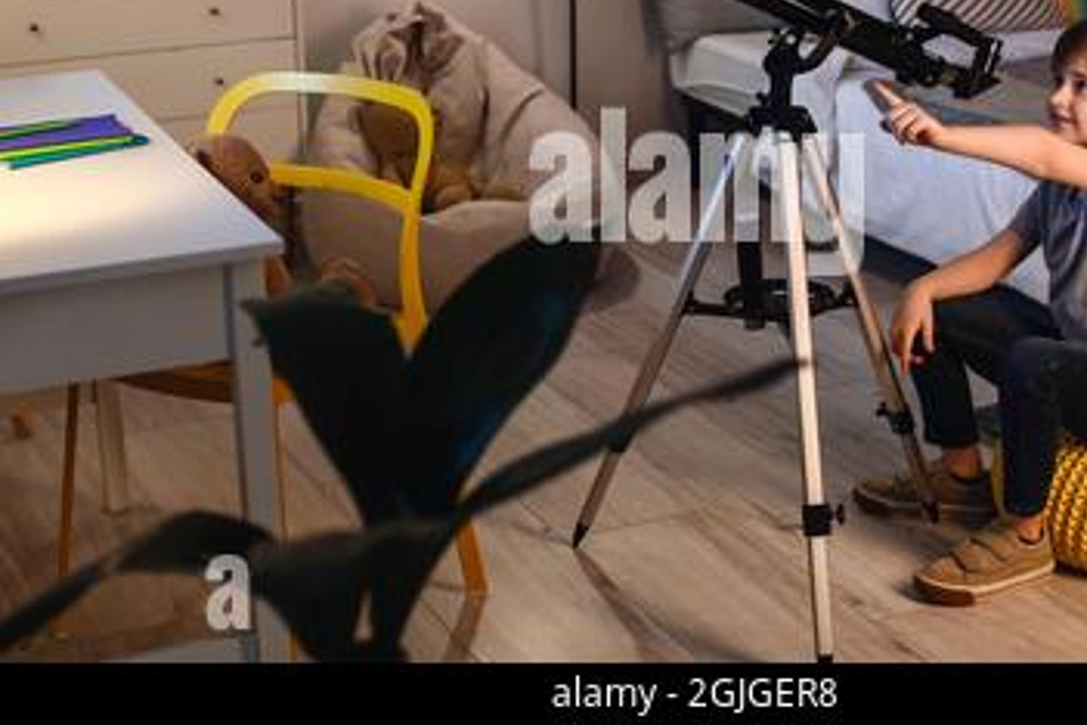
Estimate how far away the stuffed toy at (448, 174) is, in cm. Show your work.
Opposite edges: (357, 105), (521, 198)
Physical span: about 42.5 cm
Span in the image = sqrt((521 - 357)^2 + (198 - 105)^2) = 189 px
Focal length: about 1950 px
Depth = focal length * physical span / span in the image = 1950 * 42.5 / 189 = 438.5 cm
